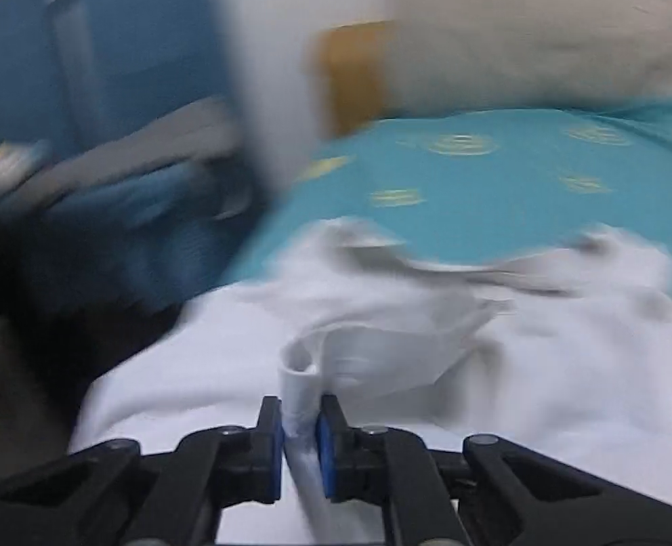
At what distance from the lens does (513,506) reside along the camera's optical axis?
0.219 feet

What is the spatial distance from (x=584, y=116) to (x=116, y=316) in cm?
89.7

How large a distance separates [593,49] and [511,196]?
1.557 ft

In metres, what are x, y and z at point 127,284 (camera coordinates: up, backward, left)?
(-0.018, -0.830, 0.365)

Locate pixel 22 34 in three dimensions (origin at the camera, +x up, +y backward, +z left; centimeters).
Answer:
(61.0, -97.6, 77.0)

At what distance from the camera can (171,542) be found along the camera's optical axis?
0.06 metres

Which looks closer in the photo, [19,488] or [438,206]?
[19,488]

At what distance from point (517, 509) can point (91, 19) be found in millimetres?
1221

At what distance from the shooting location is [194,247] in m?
0.79

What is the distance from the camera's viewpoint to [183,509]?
2.59 inches

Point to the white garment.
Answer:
[423,342]

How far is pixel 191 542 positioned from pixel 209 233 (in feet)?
2.55

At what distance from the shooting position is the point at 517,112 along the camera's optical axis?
0.62m

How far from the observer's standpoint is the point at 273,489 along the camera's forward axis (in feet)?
0.29

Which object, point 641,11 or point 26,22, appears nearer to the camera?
point 641,11

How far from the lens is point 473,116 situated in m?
0.64

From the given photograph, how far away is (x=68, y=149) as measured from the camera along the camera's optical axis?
110.4 cm

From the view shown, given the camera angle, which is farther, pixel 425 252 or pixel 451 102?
pixel 451 102
